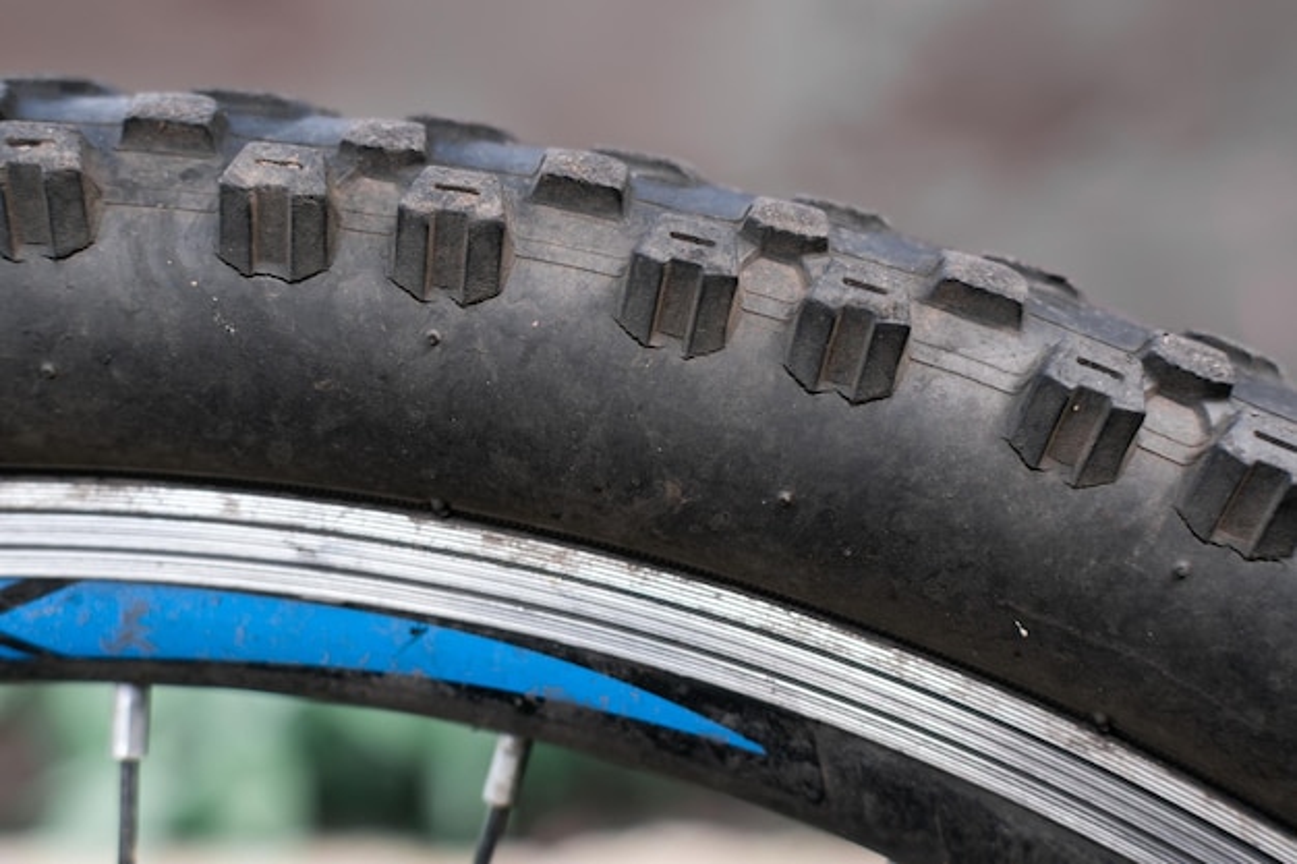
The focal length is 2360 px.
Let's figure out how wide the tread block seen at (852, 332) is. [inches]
0.5 in
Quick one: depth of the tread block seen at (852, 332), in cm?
26.9 cm
